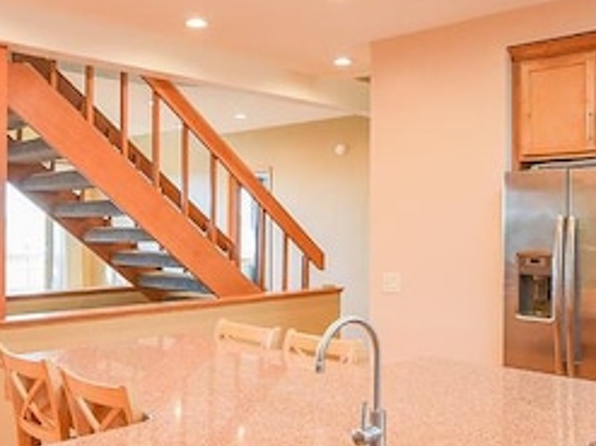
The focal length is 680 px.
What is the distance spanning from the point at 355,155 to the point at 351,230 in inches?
32.1

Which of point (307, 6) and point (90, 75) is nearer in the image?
point (307, 6)

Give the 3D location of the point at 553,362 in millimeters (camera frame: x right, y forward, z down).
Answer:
(1259, 3374, 687)

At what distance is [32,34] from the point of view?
3924 millimetres

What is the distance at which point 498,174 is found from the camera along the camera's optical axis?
377 centimetres

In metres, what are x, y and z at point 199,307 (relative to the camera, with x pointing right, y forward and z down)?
(-0.72, 4.95, 0.61)

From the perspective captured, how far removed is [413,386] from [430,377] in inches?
6.3

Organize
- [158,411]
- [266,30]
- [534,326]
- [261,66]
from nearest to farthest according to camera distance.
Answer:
[158,411] < [534,326] < [266,30] < [261,66]

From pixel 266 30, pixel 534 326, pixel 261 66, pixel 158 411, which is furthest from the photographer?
pixel 261 66

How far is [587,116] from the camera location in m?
3.48

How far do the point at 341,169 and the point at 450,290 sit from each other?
12.1 ft

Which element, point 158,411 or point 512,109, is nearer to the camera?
point 158,411

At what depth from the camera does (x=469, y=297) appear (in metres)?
3.91

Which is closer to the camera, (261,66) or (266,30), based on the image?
(266,30)

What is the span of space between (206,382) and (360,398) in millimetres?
576

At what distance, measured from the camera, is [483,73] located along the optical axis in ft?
12.6

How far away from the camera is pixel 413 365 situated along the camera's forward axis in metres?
2.65

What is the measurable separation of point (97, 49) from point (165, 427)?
3.04 meters

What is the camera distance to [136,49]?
4444 millimetres

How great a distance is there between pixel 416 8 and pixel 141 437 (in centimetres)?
279

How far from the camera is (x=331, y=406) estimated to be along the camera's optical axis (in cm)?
207

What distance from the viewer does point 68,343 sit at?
414 centimetres

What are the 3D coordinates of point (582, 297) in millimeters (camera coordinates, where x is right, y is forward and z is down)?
(1373, 3297, 358)
